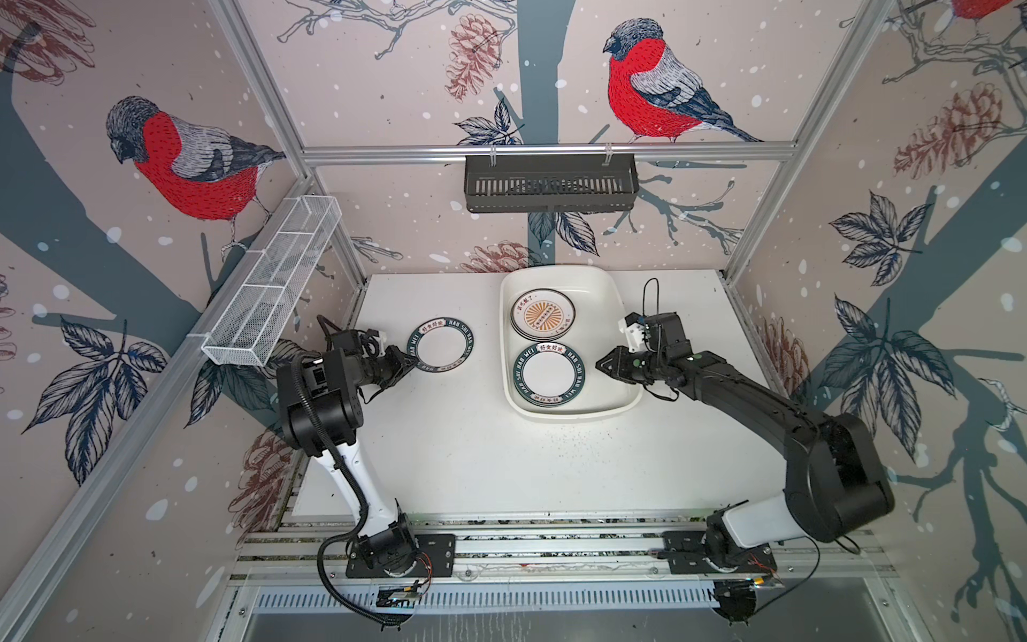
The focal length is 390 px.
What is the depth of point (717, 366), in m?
0.63
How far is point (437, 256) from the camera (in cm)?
123.3
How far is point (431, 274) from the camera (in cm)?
124.7
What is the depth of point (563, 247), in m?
1.21
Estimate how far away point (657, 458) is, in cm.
88.4
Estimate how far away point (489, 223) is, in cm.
114.5
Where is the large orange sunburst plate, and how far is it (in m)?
(539, 314), 1.106 m
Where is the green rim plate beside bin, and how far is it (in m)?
(550, 374), 0.983 m
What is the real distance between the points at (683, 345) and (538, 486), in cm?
43.2
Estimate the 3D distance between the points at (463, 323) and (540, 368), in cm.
26.5
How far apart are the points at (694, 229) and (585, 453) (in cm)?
72.7
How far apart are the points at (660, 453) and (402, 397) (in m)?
0.63
